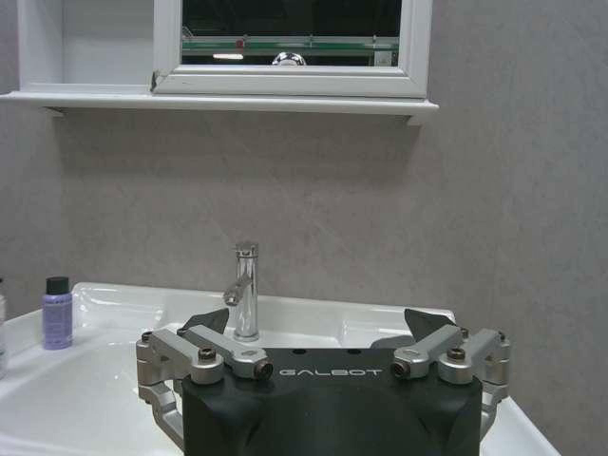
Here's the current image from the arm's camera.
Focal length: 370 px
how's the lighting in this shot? a bit dim and flat
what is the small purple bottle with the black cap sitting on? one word sink
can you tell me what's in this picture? a black and silver robot gripper in front of a white sink with a chrome faucet, with a purple bottle on the left and a white mirrored cabinet on the grey wall above.
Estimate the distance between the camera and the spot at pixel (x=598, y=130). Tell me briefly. I'd estimate 69.3 cm.
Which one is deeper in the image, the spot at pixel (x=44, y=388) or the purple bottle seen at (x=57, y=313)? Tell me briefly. I'd go with the purple bottle seen at (x=57, y=313).
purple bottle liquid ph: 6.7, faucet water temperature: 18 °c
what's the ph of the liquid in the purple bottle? ph 6.7
